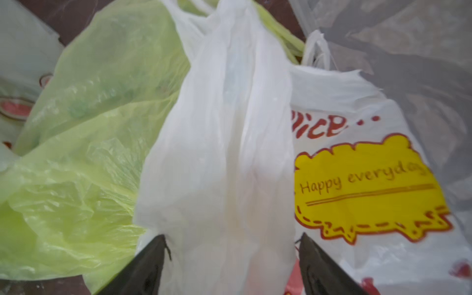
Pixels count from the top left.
**Question:** Please report the distance between the fingertips and the white bag @ column 372, row 211.
**Answer:** Around 10.2 centimeters, I'd say.

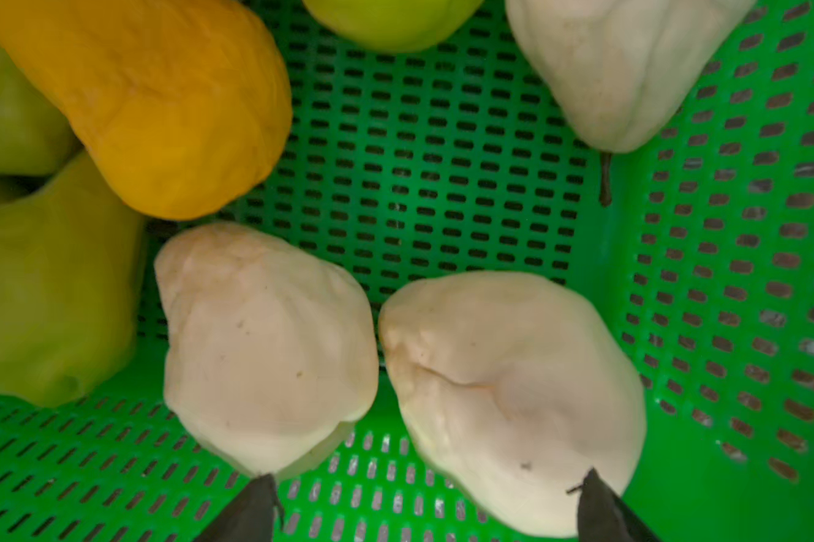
**Question:** Please report the distance between the fingertips and the green pear @ column 9, row 290.
**Answer:** Around 12.4 centimeters, I'd say.

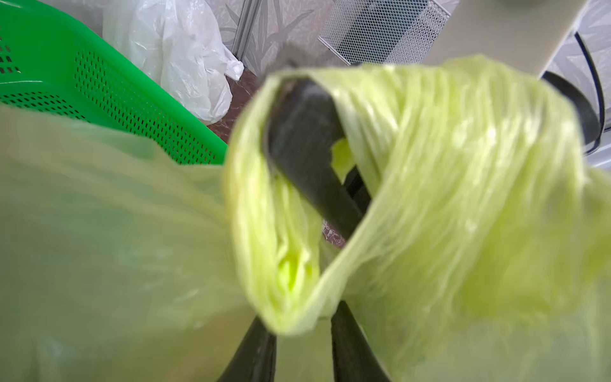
**Question:** Please report the distance between the fingertips and the white bag @ column 166, row 33.
**Answer:** Around 39.0 centimeters, I'd say.

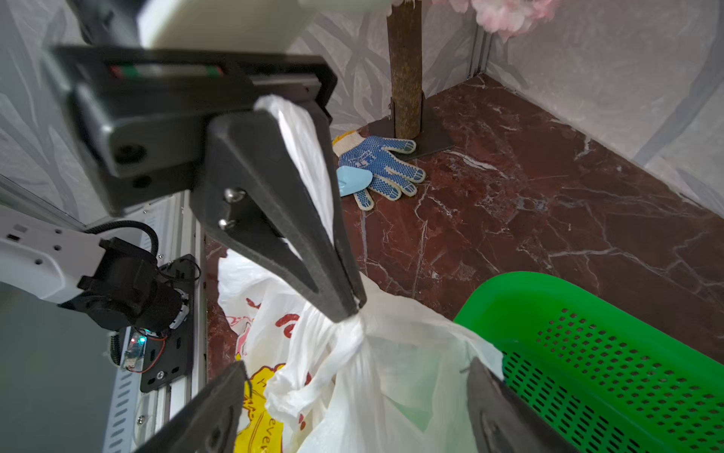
**Question:** Please report the distance between the fingertips and the blue scoop @ column 353, row 178.
**Answer:** Around 41.0 centimeters, I'd say.

